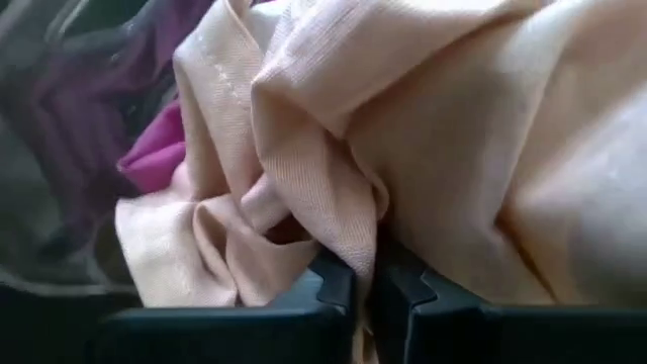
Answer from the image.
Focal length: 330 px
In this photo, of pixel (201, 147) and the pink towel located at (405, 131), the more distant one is pixel (201, 147).
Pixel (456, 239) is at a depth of 8.8 cm.
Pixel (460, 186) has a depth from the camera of 8.5 cm.
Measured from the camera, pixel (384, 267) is 7.7 cm away.
